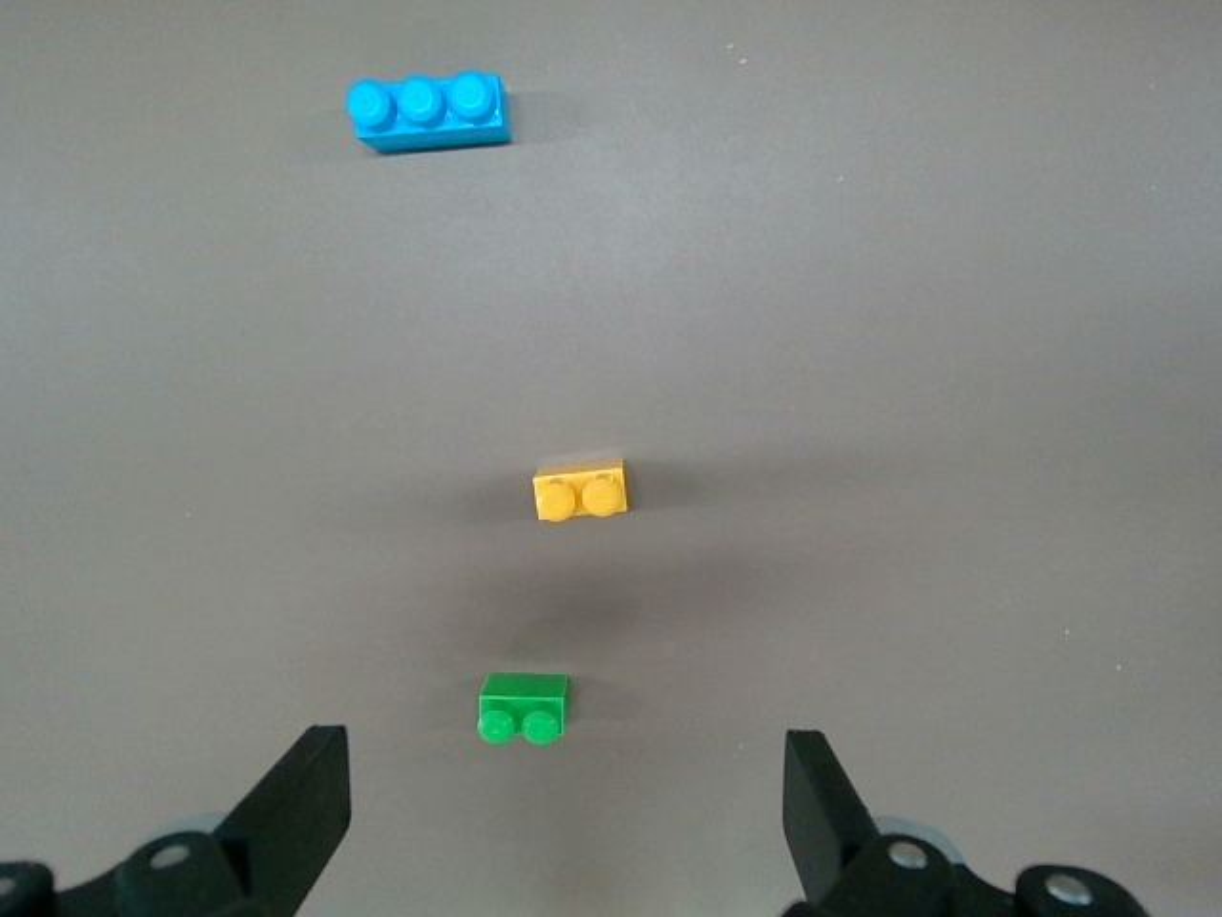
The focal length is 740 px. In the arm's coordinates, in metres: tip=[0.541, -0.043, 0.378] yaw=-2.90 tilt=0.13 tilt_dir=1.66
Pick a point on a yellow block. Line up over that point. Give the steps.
Yellow block: at (583, 493)
Spot straight below the gripper: (613, 436)
Error right in the image ≈ -0.021 m
Error up in the image ≈ -0.034 m
Image right, in the arm's axes = (cos(yaw), sin(yaw)) = (cos(-2.90), sin(-2.90)) = (-0.971, -0.239)
Image up, in the arm's axes = (-sin(yaw), cos(yaw)) = (0.239, -0.971)
Move = error right · image right + error up · image up = -0.021 · (-0.971, -0.239) + (-0.034) · (0.239, -0.971) = (0.012, 0.038) m
Target = tip + move = (0.541, -0.043) + (0.012, 0.038) = (0.553, -0.005) m
Distance to move = √(0.012² + 0.038²) = 0.040 m
Lined up to begin with (within 0.02 m)? 0.040 ≥ 0.02, so no
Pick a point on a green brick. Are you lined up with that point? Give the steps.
Green brick: at (522, 709)
Spot straight below the gripper: (613, 436)
Error right in the image ≈ -0.069 m
Error up in the image ≈ -0.196 m
Image right, in the arm's axes = (cos(yaw), sin(yaw)) = (cos(-2.90), sin(-2.90)) = (-0.971, -0.239)
Image up, in the arm's axes = (-sin(yaw), cos(yaw)) = (0.239, -0.971)
Move = error right · image right + error up · image up = -0.069 · (-0.971, -0.239) + (-0.196) · (0.239, -0.971) = (0.020, 0.207) m
Target = tip + move = (0.541, -0.043) + (0.020, 0.207) = (0.561, 0.164) m
Distance to move = √(0.020² + 0.207²) = 0.208 m
Lined up (within 0.02 m)? 0.208 ≥ 0.02, so no
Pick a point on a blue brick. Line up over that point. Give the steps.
Blue brick: at (428, 113)
Spot straight below the gripper: (613, 436)
Error right in the image ≈ -0.109 m
Error up in the image ≈ 0.211 m
Image right, in the arm's axes = (cos(yaw), sin(yaw)) = (cos(-2.90), sin(-2.90)) = (-0.971, -0.239)
Image up, in the arm's axes = (-sin(yaw), cos(yaw)) = (0.239, -0.971)
Move = error right · image right + error up · image up = -0.109 · (-0.971, -0.239) + 0.211 · (0.239, -0.971) = (0.156, -0.179) m
Target = tip + move = (0.541, -0.043) + (0.156, -0.179) = (0.697, -0.222) m
Distance to move = √(0.156² + (-0.179)²) = 0.237 m
Lined up to begin with (within 0.02 m)? 0.237 ≥ 0.02, so no
